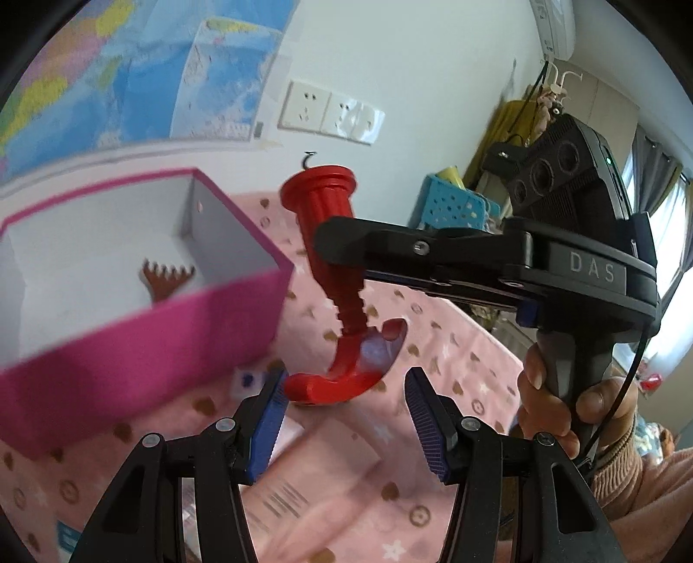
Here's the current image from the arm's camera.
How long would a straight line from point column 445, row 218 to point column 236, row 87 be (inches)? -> 28.3 in
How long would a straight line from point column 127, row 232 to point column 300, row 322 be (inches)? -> 10.6 in
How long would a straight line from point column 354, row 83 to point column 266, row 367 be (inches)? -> 19.9 in
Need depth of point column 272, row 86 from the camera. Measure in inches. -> 11.5 in
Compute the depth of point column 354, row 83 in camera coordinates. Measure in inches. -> 14.8 in
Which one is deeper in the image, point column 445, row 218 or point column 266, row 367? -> Point column 445, row 218
